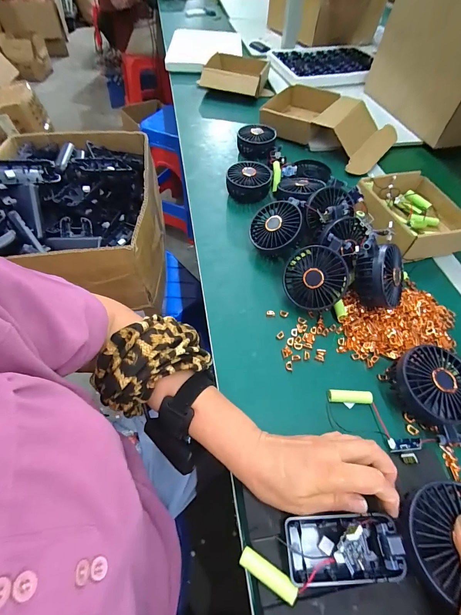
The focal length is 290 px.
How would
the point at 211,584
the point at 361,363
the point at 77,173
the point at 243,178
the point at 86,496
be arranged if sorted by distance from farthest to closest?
the point at 211,584 → the point at 243,178 → the point at 77,173 → the point at 361,363 → the point at 86,496

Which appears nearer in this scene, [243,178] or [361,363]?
[361,363]

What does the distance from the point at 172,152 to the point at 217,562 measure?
141.3 centimetres

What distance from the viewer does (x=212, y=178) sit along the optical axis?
0.614 metres

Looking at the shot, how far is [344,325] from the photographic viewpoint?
0.415 metres

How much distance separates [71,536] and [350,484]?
20.8 centimetres

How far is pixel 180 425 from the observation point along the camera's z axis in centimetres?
29.8

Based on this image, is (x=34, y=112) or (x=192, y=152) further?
(x=34, y=112)

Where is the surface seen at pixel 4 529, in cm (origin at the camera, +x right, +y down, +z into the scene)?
(-12.1, 11.9, 15.7)

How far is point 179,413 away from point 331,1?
4.760 ft

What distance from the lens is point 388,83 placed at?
2.731 ft

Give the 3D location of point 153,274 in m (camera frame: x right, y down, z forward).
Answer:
(-0.132, -0.058, 0.507)

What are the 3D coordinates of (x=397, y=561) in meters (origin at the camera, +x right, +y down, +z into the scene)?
(0.138, 0.209, 0.241)

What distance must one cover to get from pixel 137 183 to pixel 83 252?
8.63 inches

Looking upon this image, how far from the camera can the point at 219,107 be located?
0.822m

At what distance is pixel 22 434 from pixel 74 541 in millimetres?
76

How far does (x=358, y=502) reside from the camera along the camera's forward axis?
0.249m

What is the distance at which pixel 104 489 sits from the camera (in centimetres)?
22.0

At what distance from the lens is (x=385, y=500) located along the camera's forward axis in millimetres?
241

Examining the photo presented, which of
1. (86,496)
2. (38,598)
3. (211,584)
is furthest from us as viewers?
(211,584)

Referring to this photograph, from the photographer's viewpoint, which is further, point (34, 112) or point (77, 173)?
point (34, 112)

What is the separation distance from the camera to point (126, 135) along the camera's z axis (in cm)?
58.4

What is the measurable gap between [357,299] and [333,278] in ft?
0.204
